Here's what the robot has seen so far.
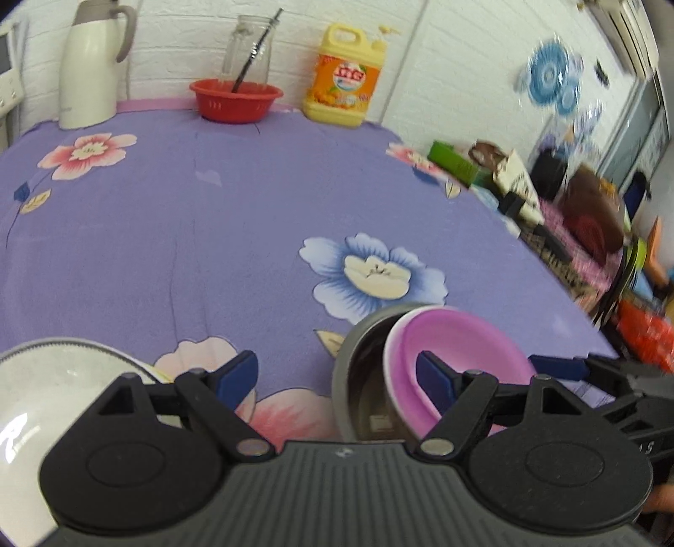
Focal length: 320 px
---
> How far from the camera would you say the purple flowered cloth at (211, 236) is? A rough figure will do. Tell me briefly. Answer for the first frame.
I'd say 26 cm.
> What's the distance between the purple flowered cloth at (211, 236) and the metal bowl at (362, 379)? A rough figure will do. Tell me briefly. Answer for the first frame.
~18 cm
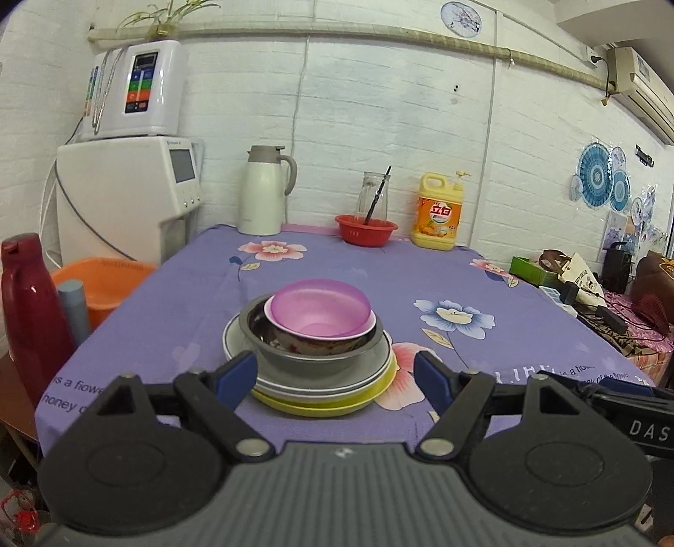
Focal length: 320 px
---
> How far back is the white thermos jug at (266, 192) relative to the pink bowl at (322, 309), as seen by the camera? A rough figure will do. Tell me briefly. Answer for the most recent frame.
Depth difference is 48 cm.
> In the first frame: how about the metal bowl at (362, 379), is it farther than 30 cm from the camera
No.
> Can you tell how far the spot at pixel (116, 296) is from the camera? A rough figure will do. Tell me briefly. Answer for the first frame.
18 cm.
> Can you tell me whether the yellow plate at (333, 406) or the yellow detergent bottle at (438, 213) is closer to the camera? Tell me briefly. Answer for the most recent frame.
The yellow plate is closer to the camera.
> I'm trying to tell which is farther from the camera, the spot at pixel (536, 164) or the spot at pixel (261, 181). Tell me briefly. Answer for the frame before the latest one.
The spot at pixel (536, 164) lies farther out.
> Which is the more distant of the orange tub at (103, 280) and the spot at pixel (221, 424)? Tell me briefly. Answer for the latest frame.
It would be the orange tub at (103, 280).
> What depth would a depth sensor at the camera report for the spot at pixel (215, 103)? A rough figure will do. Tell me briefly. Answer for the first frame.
44 cm.
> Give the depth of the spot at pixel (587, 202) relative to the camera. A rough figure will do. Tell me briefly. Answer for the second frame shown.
Its depth is about 109 cm.
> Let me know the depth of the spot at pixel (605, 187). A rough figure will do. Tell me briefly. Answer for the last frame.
108 cm, roughly.
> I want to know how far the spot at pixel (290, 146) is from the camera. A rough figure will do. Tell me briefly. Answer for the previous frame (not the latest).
Looks like 46 cm.
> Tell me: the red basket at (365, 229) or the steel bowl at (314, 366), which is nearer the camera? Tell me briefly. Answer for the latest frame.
That would be the steel bowl.
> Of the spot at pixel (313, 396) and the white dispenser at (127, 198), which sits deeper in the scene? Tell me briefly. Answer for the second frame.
The white dispenser at (127, 198), it's more distant.
